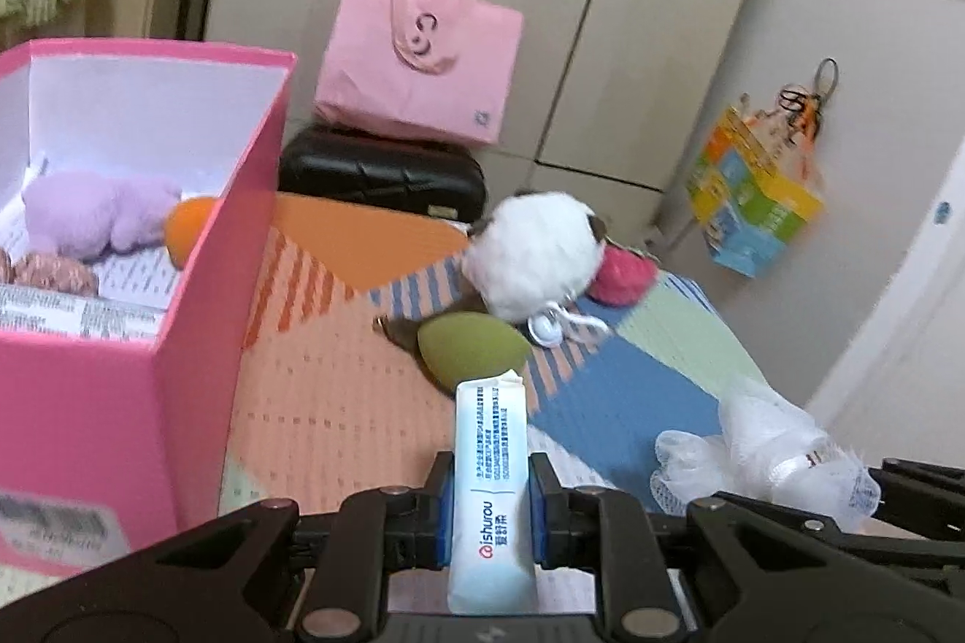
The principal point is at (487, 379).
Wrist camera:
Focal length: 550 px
Q: How is the white plush ball positioned relative to the camera? Give its x, y, z in mm, where the axes are x right, y up, z forward.
A: [27, 46, 296]
Q: Taking the camera as the origin, where is the orange makeup sponge? Express it as x, y, z in mm along x right, y up, z forward.
A: [-160, 64, 255]
Q: How many mm is the white tissue pack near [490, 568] from the camera along each axis? The axes are x right, y up, z forward; give signed x, y, z.
A: [1, -52, 116]
Q: Where is the lilac plush located with respect to the camera? Answer as x, y, z in mm, with axes x right, y up, z forward.
A: [-217, 66, 228]
